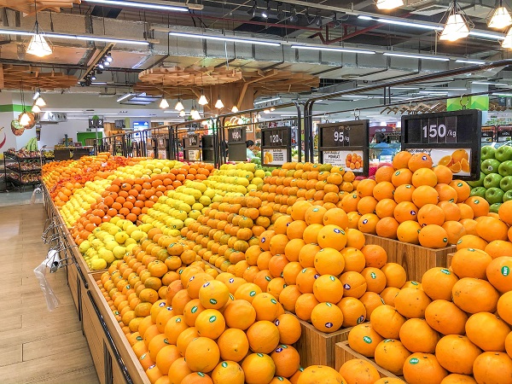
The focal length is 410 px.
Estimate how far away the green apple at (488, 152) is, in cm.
359.5
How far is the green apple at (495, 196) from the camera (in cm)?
330.3
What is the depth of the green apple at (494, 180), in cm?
336.7
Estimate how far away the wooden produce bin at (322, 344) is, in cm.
164.6
